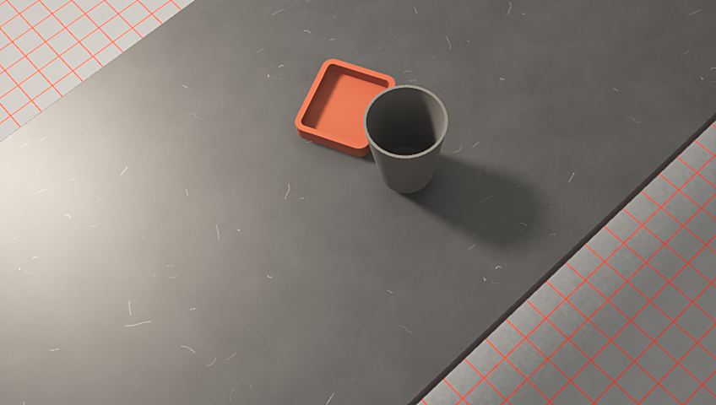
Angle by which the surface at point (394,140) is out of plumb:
7 deg
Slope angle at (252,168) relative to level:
0 deg
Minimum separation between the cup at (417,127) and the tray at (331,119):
1.5 cm
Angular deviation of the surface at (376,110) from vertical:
7 deg
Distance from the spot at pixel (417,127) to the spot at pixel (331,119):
11.3 cm
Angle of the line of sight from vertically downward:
25 deg
